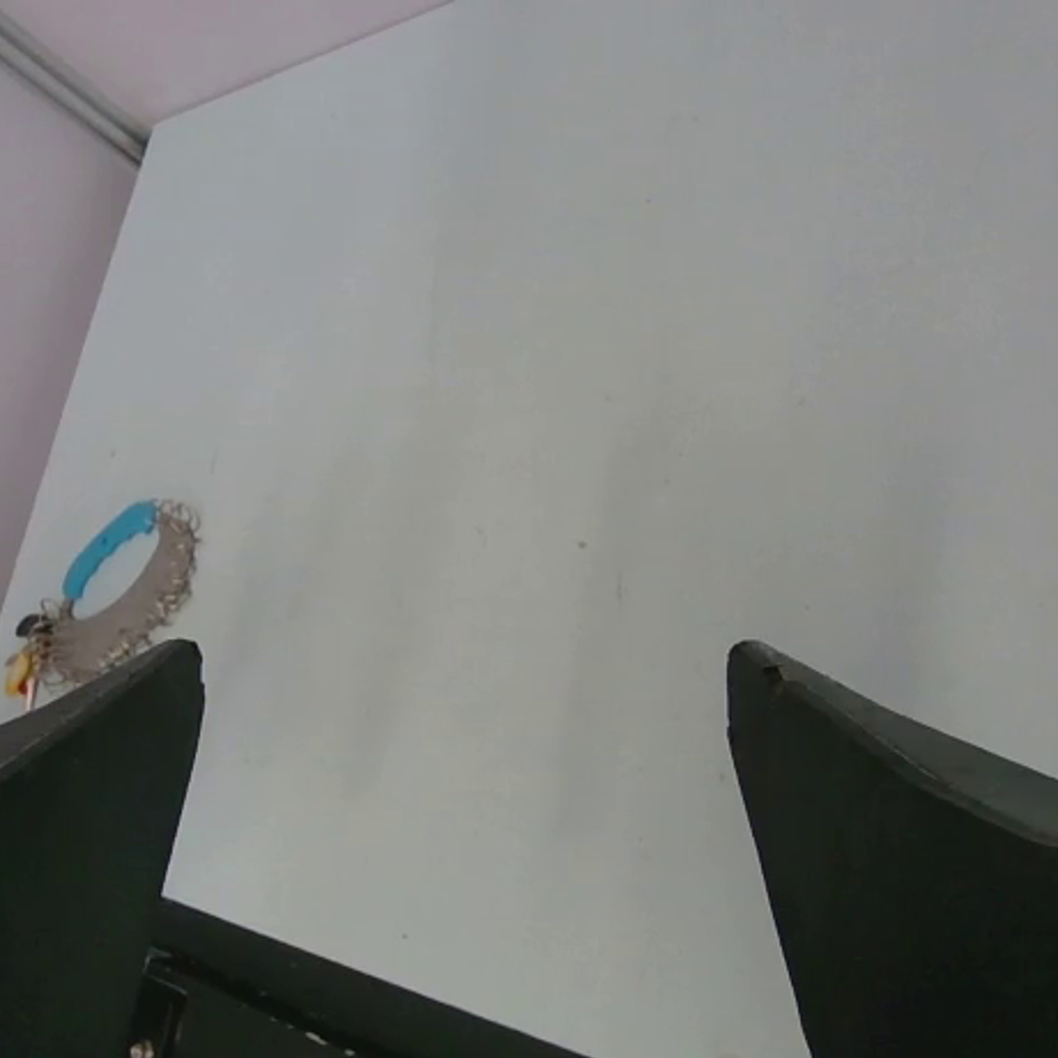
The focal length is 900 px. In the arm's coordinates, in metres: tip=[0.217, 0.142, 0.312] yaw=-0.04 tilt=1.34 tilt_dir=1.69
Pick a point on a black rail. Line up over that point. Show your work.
Black rail: pixel (389, 1013)
Spot straight below the gripper: (862, 825)
Offset right in the image ≈ -0.248 m
Offset up in the image ≈ -0.078 m
Image right, in the arm's axes = (cos(yaw), sin(yaw)) = (cos(-0.04), sin(-0.04)) = (0.999, -0.040)
Image up, in the arm's axes = (-sin(yaw), cos(yaw)) = (0.040, 0.999)
Move = offset right * image right + offset up * image up = -0.248 * (0.999, -0.040) + (-0.078) * (0.040, 0.999) = (-0.251, -0.068) m
Target = tip + move = (0.217, 0.142) + (-0.251, -0.068) = (-0.034, 0.074) m
Distance to move = sqrt((-0.251)^2 + (-0.068)^2) = 0.260 m
Lined up before the move (within 0.02 m)? 0.260 >= 0.02, so no
